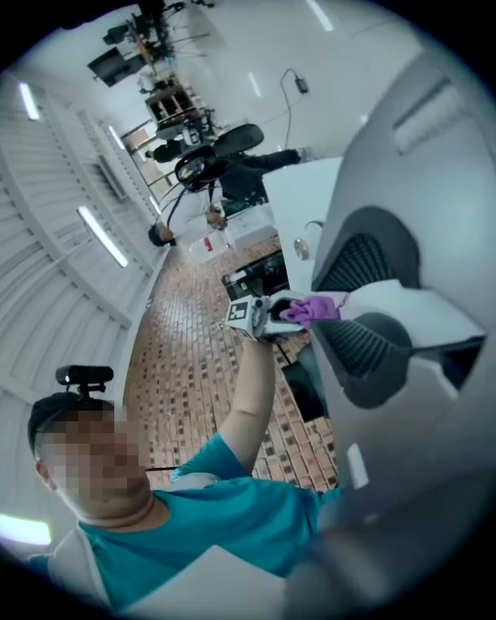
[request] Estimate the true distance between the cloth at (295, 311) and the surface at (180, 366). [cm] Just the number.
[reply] 116
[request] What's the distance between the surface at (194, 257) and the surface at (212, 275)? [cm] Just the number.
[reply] 40
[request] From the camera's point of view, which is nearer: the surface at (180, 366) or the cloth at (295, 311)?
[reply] cloth at (295, 311)
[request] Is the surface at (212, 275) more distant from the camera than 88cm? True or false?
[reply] true
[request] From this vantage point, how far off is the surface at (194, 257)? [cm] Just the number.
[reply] 150
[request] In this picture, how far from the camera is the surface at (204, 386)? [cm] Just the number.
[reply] 94
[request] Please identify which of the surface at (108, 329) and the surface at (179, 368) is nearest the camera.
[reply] surface at (179, 368)
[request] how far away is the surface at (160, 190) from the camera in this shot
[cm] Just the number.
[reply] 395
